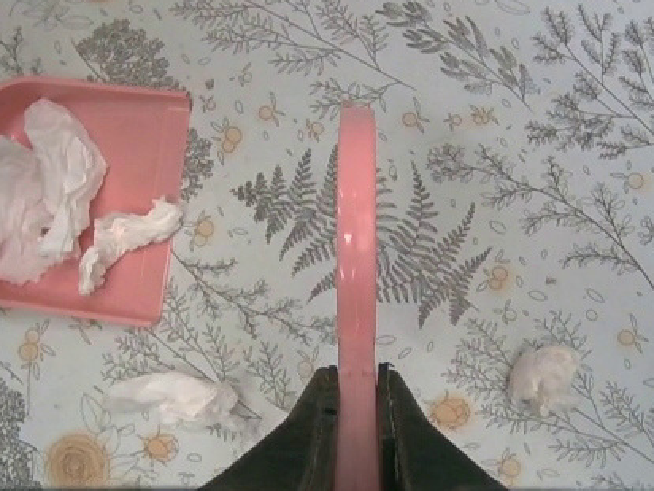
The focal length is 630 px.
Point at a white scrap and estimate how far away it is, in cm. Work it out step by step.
Position in the image: (545, 371)
Opposite edges: (544, 347), (544, 415)
Size in the image = 415 - 347 = 68 px
Actual size ~ 3.7 cm
Distance from the camera = focal length * actual size / size in the image = 630 * 3.7 / 68 = 34.3 cm
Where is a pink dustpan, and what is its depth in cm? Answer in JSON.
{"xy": [138, 127], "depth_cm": 38.6}
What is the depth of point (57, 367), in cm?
38.2
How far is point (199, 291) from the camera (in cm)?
37.6
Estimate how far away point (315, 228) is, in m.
0.372
